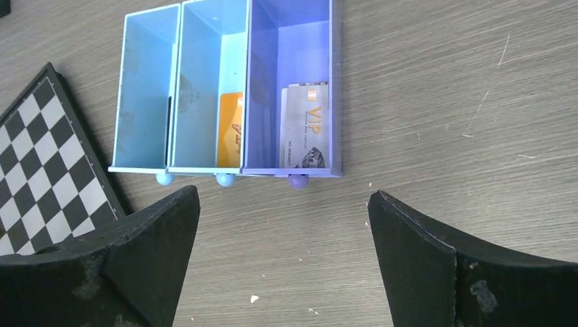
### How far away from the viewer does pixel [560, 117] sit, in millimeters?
256 millimeters

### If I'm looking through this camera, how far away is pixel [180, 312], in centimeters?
36.0 centimeters

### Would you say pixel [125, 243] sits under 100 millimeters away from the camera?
yes

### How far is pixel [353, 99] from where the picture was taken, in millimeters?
314 millimeters

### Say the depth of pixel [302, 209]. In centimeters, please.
32.2 centimeters

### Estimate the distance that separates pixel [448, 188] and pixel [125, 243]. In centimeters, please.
27.0 centimeters

